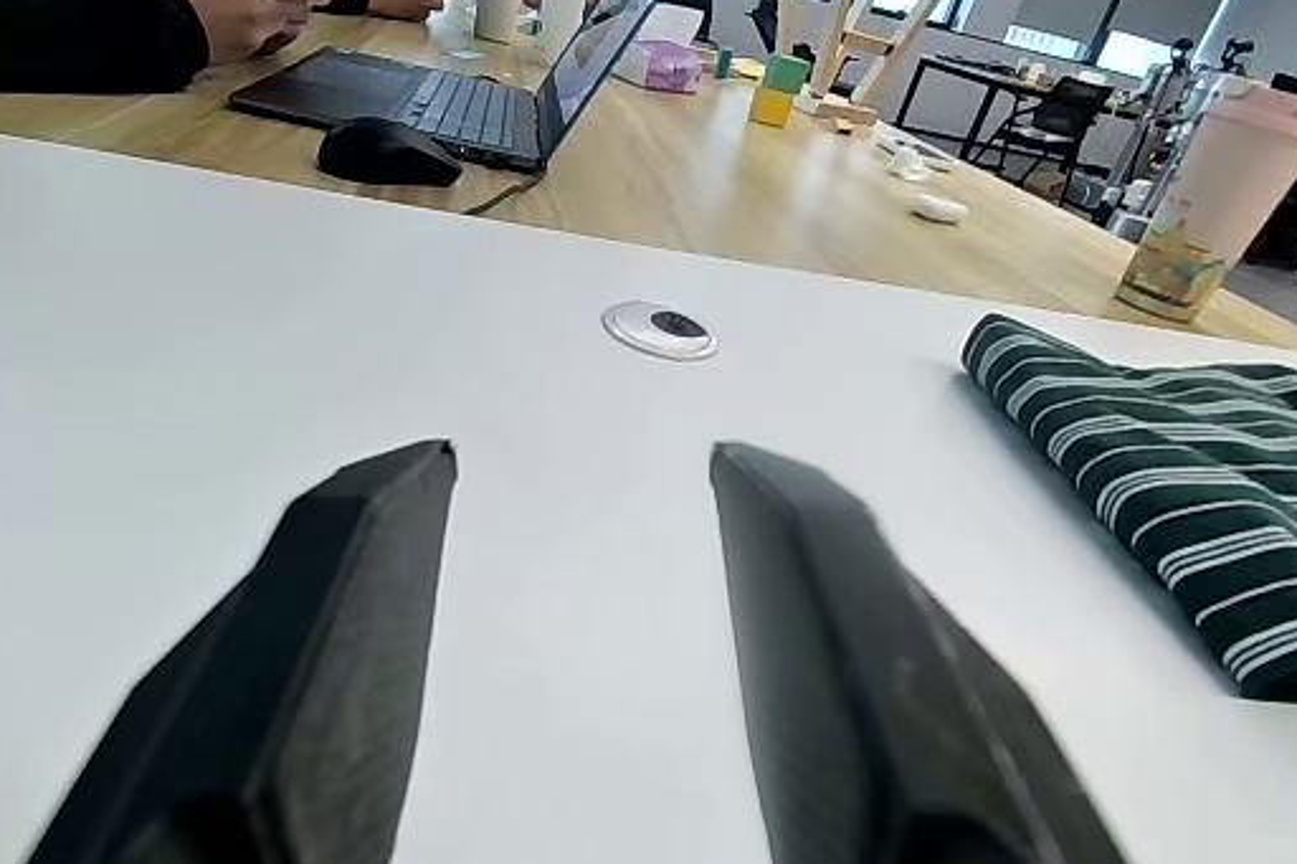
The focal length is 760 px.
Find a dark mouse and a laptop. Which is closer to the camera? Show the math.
Dark mouse: at (368, 153), depth ≈ 48.6 cm
Laptop: at (492, 122), depth ≈ 63.7 cm
Compare the depths: 48.6 < 63.7
Closer to the camera: dark mouse
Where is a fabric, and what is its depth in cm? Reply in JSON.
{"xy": [1212, 470], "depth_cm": 27.9}
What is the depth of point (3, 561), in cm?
18.3
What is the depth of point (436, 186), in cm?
51.1
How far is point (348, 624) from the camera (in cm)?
6.4
